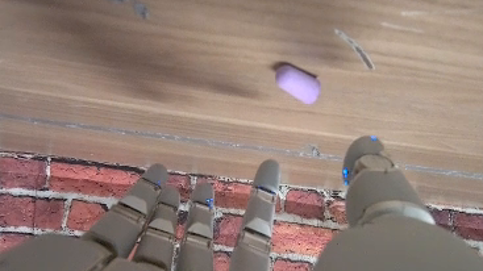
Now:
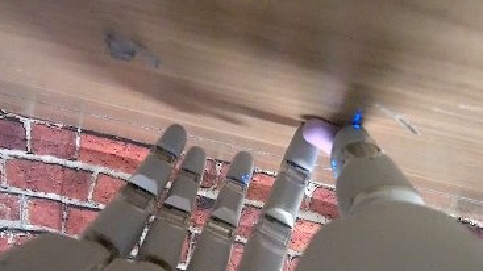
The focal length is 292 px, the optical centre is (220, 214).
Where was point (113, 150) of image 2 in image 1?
[86, 176]
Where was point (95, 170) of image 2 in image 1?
[68, 197]
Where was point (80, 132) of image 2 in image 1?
[51, 161]
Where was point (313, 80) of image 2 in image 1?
[281, 6]
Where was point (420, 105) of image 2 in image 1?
[371, 21]
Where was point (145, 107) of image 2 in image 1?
[124, 94]
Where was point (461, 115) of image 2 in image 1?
[404, 26]
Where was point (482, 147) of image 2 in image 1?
[426, 74]
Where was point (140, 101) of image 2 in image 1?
[119, 85]
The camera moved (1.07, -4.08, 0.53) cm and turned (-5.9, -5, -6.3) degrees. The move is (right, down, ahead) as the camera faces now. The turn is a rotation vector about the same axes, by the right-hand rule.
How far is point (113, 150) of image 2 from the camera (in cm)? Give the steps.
In image 1: (86, 176)
Lens distortion: small, but non-square pixels can throw off triangulation
Depth by eye ≈ 60.1 cm
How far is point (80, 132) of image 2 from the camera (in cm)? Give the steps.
In image 1: (51, 161)
Lens distortion: small, but non-square pixels can throw off triangulation
Depth by eye ≈ 60.3 cm
